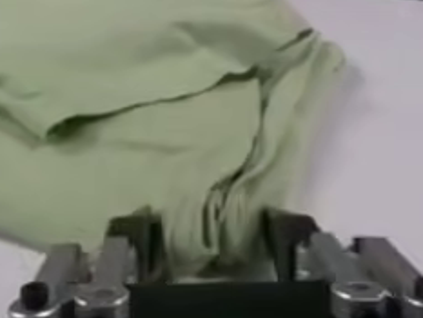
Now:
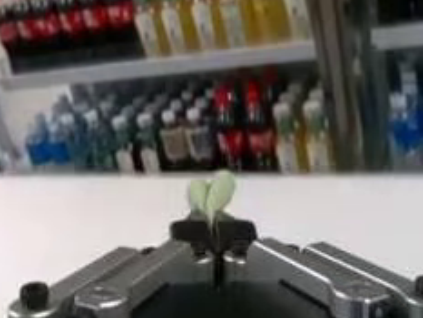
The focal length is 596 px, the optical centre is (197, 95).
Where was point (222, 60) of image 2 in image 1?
out of view
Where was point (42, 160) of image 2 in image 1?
out of view
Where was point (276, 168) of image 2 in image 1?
hidden
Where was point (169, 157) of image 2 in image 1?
out of view
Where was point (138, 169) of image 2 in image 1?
out of view
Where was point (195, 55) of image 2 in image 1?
out of view
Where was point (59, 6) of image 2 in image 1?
out of view
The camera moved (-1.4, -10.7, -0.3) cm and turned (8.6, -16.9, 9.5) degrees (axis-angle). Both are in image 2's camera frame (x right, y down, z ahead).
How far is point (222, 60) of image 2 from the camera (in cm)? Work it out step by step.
Match in image 1: out of view, so can't triangulate
Depth by eye ≈ 133.6 cm
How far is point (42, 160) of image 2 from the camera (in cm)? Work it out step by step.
Match in image 1: out of view, so can't triangulate
Depth by eye ≈ 165.8 cm
